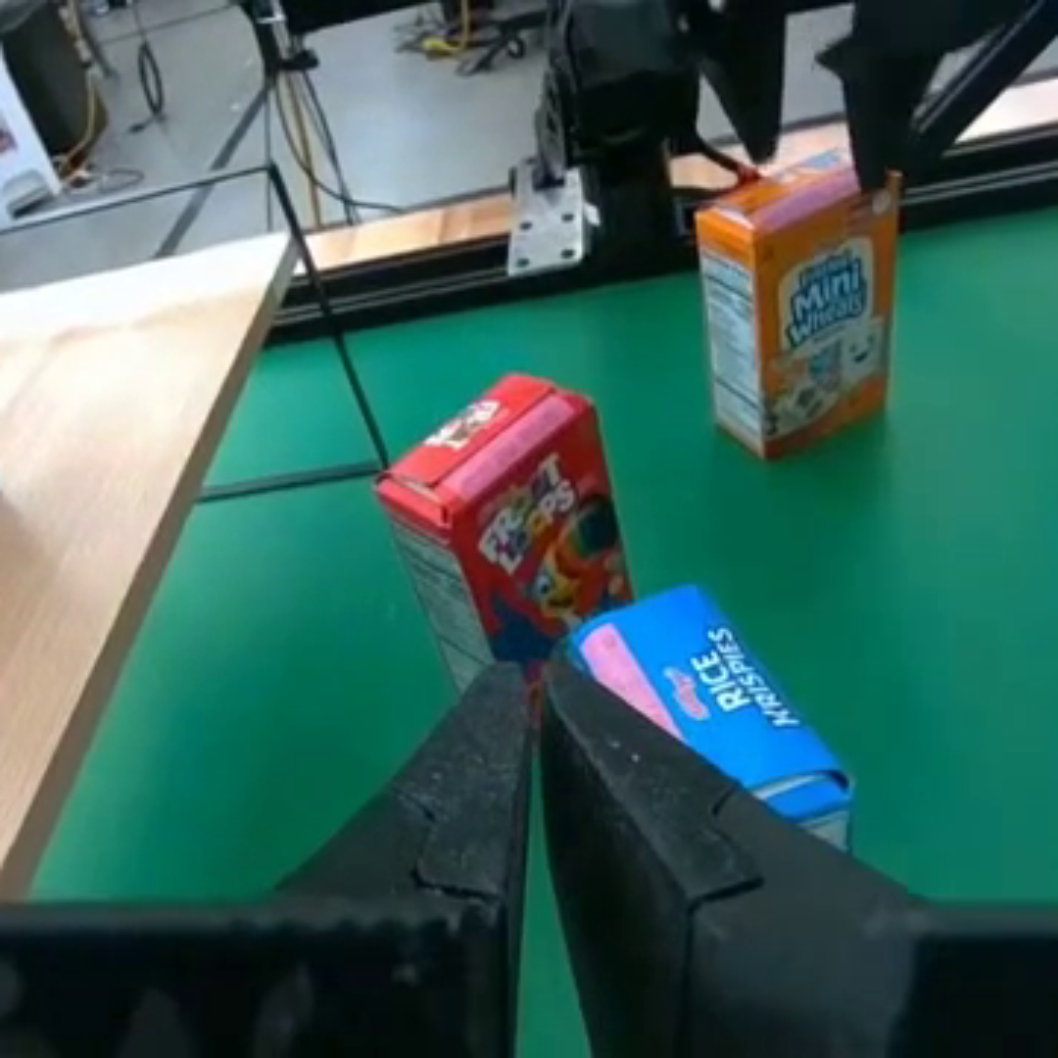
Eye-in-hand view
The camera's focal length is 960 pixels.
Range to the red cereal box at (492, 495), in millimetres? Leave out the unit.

315

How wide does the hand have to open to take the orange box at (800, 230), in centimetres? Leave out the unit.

8.3

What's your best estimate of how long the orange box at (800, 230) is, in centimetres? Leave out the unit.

13.0

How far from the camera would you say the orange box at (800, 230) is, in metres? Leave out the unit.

0.394

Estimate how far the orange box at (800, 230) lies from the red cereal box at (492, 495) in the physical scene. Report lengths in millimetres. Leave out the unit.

191

